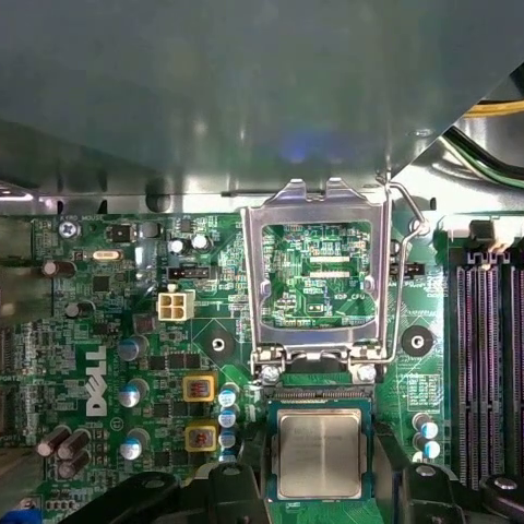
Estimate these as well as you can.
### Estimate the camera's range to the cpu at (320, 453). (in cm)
roughly 15.3 centimeters

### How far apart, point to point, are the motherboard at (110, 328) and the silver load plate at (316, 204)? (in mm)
roughly 91 millimeters

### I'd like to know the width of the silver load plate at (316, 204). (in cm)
roughly 4.9 centimeters

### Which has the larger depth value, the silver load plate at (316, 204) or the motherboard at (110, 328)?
the motherboard

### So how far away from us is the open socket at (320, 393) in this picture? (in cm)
roughly 15.9 centimeters

